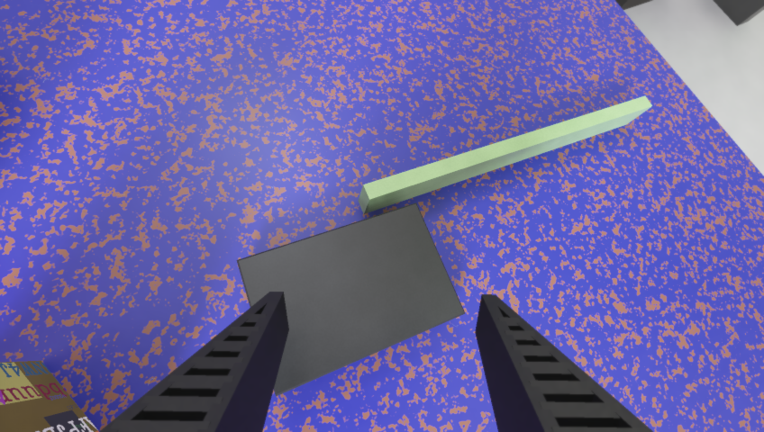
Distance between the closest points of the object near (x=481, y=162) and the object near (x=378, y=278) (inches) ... 0.3
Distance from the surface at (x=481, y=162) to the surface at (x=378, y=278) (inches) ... 3.3
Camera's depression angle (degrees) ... 67
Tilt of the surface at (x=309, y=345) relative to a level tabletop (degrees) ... 0
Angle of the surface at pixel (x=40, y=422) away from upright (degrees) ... 0
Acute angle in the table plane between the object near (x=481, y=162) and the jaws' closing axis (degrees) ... 24
